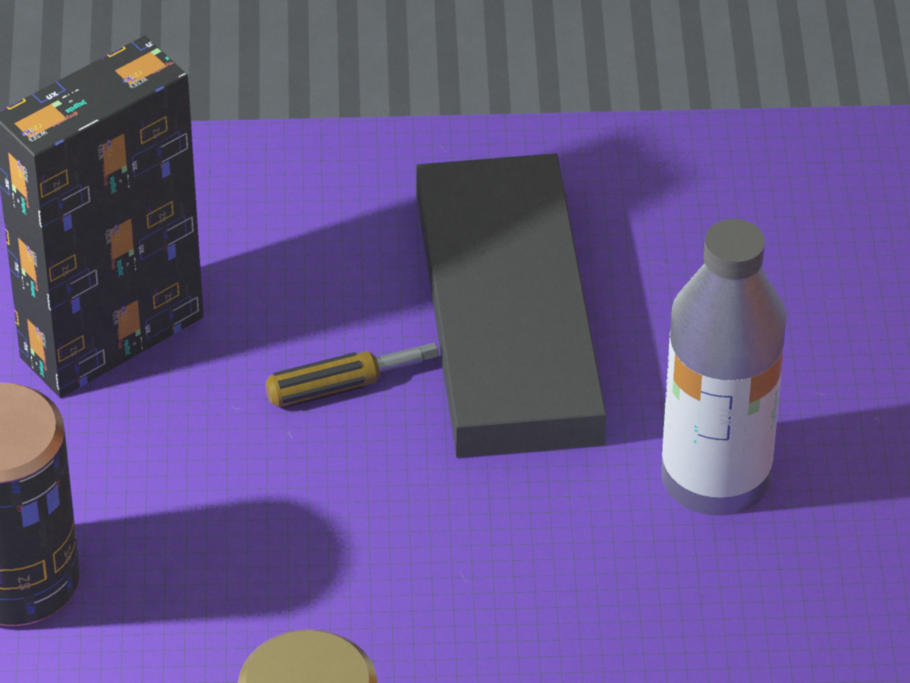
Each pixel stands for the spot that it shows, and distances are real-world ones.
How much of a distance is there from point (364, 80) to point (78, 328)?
4.931ft

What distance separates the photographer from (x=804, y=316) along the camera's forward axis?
7.135 ft

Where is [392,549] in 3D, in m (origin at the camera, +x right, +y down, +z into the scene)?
(-0.033, 0.109, 2.061)

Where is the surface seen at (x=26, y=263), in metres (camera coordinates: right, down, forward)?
(-0.226, -0.041, 2.075)

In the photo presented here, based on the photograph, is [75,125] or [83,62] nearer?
[75,125]

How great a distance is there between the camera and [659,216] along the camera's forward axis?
2227 millimetres

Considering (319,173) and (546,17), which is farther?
(546,17)

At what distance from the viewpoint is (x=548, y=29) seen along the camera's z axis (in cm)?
363.1

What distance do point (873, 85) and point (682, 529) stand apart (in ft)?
5.148

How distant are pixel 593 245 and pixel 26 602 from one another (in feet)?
1.331

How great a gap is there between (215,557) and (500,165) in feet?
1.002

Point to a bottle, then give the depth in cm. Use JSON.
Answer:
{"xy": [723, 376], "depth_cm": 199.7}

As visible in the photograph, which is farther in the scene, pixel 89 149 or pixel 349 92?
pixel 349 92

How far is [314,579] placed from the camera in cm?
204.8

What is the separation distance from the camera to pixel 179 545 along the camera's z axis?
206.3 centimetres

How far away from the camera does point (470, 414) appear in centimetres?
209.0

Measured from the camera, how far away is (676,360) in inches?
79.24

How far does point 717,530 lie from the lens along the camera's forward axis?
6.794 feet
